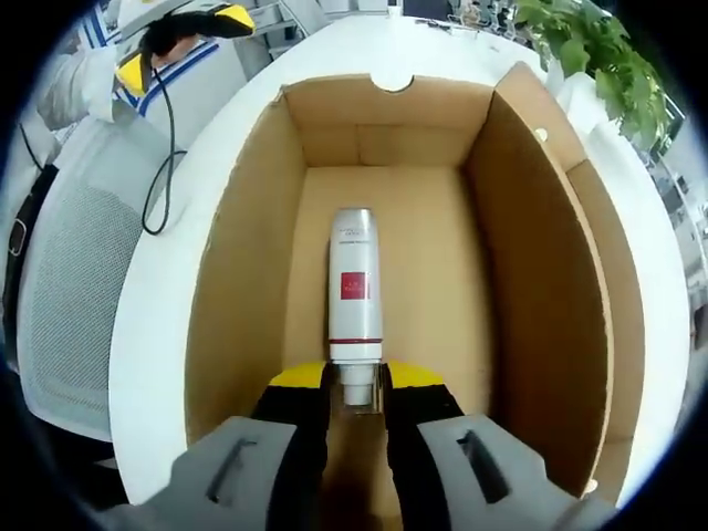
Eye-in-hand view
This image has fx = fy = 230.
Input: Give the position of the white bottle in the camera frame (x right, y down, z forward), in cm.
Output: (0.0, 1.7, 12.5)
